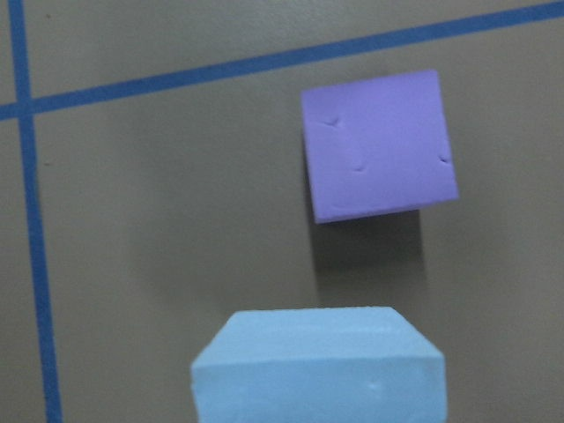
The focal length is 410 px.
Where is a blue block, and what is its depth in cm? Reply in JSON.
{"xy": [357, 365], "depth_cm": 9.9}
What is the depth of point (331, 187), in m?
0.178
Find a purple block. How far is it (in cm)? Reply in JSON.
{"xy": [379, 149], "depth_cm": 17.9}
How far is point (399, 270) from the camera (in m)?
0.233
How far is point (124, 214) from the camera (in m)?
0.246
